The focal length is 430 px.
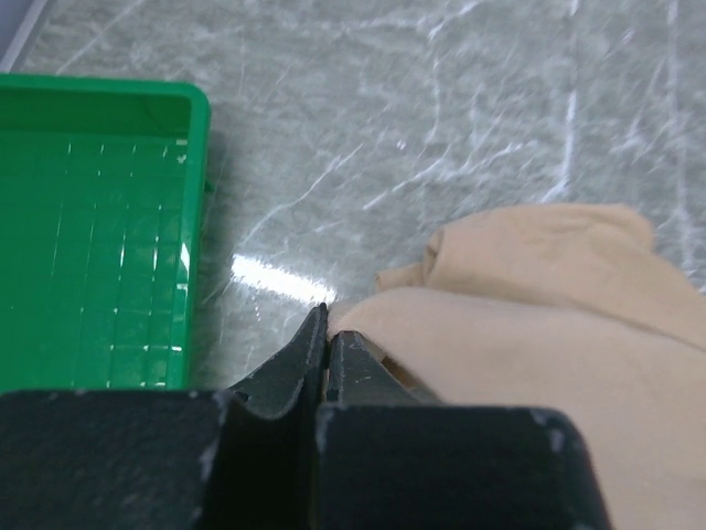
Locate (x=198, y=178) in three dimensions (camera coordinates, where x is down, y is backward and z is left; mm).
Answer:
(-60, -289, 103)

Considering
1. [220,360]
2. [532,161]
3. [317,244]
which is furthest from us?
[532,161]

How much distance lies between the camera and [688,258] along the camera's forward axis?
0.373 metres

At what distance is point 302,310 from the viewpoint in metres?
0.340

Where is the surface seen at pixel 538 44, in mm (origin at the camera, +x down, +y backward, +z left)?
(-209, -400, -176)

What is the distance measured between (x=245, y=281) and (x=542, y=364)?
22.4cm

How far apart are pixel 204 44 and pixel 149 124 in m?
0.098

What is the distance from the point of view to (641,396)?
0.295 m

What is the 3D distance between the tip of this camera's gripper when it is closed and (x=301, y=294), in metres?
0.196

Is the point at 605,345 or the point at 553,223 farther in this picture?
the point at 553,223

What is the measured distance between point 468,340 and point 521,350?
0.039 meters

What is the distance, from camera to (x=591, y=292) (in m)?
0.331

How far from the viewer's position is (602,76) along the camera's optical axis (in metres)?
0.399

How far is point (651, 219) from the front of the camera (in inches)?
14.83

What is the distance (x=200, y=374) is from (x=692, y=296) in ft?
1.274

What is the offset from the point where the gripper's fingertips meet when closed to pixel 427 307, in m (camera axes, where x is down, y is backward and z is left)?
(0.007, -0.117, -0.053)

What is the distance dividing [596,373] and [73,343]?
14.83 inches

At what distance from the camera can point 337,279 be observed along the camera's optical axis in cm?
34.6

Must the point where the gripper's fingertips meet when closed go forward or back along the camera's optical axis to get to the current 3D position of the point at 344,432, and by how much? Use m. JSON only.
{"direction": "back", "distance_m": 0.118}

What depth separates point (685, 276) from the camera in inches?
14.55

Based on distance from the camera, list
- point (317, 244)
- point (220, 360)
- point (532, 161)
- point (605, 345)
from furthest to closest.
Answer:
1. point (532, 161)
2. point (317, 244)
3. point (220, 360)
4. point (605, 345)

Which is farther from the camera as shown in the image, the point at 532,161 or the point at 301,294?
the point at 532,161

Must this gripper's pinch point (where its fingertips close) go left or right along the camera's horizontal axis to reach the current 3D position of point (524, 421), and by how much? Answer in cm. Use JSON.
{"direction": "right", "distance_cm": 1.9}

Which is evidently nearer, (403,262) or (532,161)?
(403,262)

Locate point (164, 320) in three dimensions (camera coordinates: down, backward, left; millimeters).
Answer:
(40, -329, 142)

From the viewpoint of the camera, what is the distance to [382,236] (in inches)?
13.99

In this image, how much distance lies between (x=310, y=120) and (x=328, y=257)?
12.0cm
